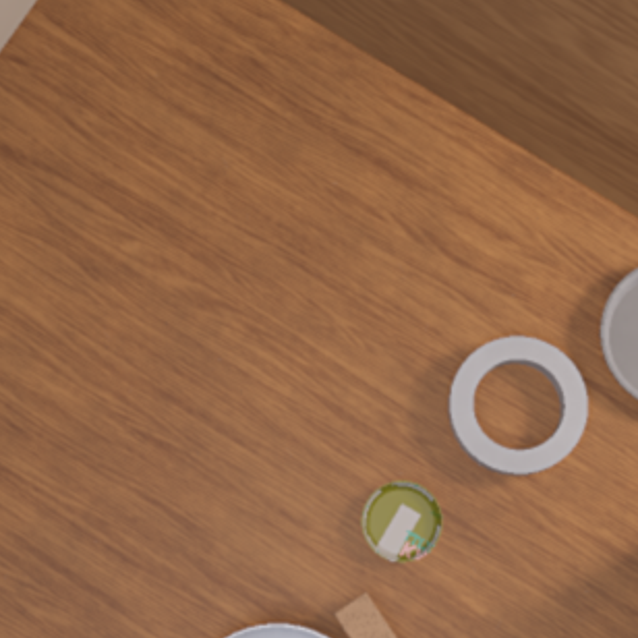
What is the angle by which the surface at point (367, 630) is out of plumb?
around 90 degrees
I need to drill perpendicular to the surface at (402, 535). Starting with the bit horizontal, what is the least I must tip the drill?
around 90 degrees
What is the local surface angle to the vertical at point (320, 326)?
around 90 degrees
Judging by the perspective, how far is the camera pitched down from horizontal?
around 78 degrees
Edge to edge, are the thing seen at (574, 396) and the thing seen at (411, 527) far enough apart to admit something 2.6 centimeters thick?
yep
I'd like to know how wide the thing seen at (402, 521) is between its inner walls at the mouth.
around 6.4 centimeters
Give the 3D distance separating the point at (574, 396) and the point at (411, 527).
around 17.2 centimeters
